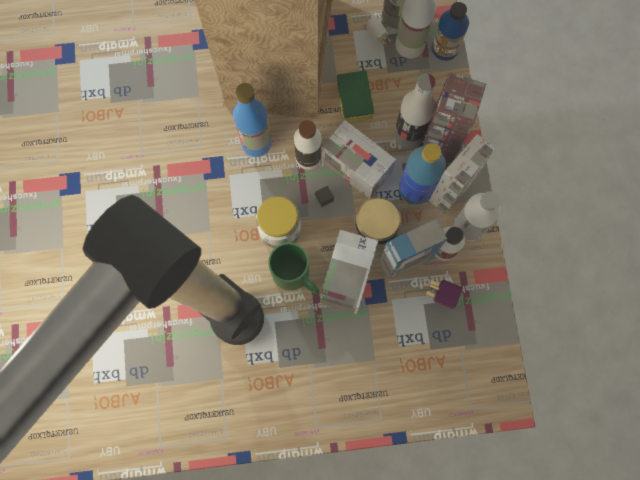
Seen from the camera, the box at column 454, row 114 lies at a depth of 1.2 m.
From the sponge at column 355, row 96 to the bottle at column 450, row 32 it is 0.2 m.
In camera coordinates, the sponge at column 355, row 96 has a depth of 1.4 m.
